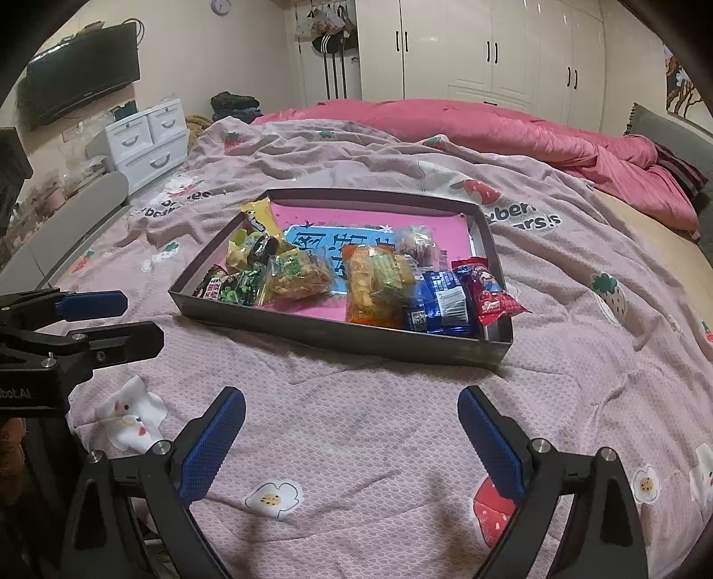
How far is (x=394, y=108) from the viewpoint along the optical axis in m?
0.644

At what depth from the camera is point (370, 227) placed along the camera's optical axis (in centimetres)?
32.7

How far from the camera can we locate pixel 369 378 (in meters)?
0.194

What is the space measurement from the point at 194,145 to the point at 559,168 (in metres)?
1.103

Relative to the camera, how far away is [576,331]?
0.646ft

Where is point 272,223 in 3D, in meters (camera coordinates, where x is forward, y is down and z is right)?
(0.291, -0.100, -0.092)

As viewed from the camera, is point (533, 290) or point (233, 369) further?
point (533, 290)

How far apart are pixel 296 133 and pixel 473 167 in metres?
0.427

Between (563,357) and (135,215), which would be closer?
(563,357)

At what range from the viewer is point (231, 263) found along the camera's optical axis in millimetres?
255

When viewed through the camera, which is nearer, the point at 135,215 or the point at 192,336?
the point at 192,336

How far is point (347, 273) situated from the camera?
249mm

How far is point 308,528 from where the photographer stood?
121mm

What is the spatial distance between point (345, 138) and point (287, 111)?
0.533m

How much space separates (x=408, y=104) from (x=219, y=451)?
0.956 meters

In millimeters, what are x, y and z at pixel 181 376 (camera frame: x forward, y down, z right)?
(195, 55, -146)

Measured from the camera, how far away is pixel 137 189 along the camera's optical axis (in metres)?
0.966
